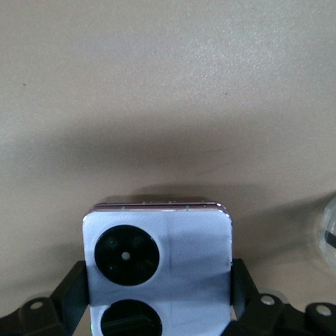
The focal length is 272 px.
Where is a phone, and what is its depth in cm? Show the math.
Location: (157, 251)
Opposite edges: (87, 269), (230, 269)
Size in pixels = 230 - 87 = 143 px
Real size ≈ 6.9 cm
Distance from the camera = focal length * real size / size in pixels = 272 * 6.9 / 143 = 13.1 cm
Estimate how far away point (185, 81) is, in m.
0.144
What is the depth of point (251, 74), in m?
0.142
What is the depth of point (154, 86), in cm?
14.5
